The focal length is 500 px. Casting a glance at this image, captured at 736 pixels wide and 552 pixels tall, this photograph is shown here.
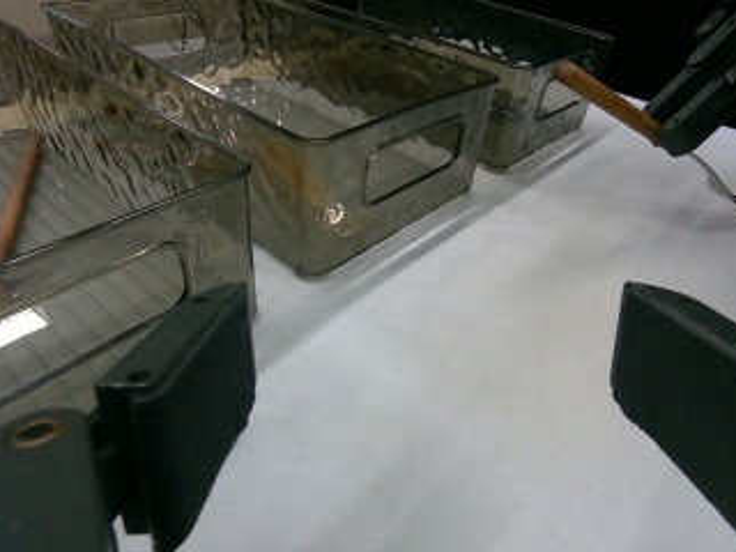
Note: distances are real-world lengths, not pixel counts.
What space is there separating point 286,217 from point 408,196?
0.245 feet

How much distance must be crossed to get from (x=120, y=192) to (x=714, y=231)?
37.5 centimetres

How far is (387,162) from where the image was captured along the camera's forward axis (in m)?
0.358

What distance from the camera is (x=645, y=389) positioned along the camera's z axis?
0.087 metres

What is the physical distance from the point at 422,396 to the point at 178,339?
5.74 inches

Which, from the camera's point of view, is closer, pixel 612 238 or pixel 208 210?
pixel 208 210

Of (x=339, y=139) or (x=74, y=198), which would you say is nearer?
(x=339, y=139)

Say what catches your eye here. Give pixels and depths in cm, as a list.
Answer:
- fork [610, 104]: 25.2 cm

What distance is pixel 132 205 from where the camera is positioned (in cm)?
28.1

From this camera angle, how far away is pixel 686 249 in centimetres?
30.5

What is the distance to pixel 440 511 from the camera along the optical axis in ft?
0.554

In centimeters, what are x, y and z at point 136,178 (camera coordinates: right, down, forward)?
(-11.8, -5.0, 26.2)

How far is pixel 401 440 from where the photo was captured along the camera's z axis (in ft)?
0.621

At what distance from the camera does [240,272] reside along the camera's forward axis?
209mm

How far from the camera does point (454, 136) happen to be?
0.326 meters

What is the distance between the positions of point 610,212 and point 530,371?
171 mm

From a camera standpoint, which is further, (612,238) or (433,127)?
(612,238)

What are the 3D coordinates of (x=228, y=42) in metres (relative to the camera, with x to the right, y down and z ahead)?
(-0.121, -0.203, 0.440)
